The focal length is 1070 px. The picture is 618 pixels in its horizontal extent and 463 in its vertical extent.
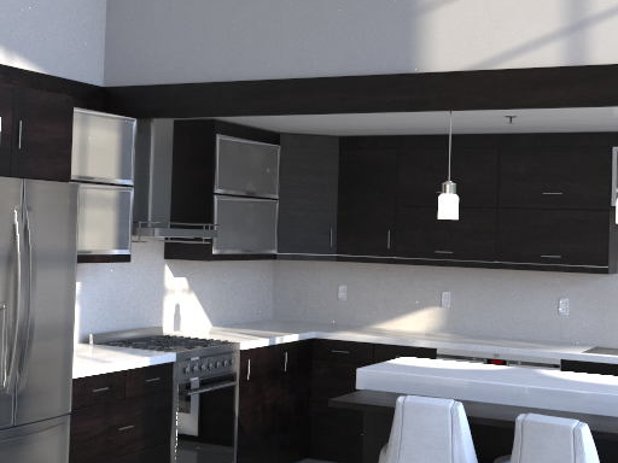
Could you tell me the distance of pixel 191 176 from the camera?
687 centimetres

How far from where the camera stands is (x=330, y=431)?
7425 millimetres

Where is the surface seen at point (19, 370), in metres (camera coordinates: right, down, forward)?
(-1.27, 0.61, 4.66)

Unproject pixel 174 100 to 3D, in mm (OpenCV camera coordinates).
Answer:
(-764, -744, 6023)

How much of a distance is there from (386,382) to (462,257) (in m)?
2.67

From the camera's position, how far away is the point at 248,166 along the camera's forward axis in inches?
284

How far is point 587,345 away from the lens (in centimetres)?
727

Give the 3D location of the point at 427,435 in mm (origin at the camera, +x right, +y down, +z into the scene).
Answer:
(456, 789, 4215)

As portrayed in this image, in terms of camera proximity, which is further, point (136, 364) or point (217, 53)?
point (217, 53)

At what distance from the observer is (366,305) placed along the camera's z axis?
8.04 m

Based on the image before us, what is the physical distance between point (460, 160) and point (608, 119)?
50.7 inches

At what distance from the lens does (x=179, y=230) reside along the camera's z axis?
6153mm

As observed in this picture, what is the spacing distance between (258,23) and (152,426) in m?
2.25

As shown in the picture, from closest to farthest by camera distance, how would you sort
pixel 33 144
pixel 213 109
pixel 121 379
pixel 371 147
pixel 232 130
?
pixel 33 144 → pixel 121 379 → pixel 213 109 → pixel 232 130 → pixel 371 147

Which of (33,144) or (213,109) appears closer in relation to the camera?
(33,144)

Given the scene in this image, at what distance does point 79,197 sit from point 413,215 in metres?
3.11

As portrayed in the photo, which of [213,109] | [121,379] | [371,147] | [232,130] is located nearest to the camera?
[121,379]

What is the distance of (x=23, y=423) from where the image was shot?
185 inches

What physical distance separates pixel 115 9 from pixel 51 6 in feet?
1.70

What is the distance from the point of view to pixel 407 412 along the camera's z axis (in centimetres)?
425

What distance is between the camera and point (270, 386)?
6928mm

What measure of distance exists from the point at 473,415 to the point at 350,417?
122 inches
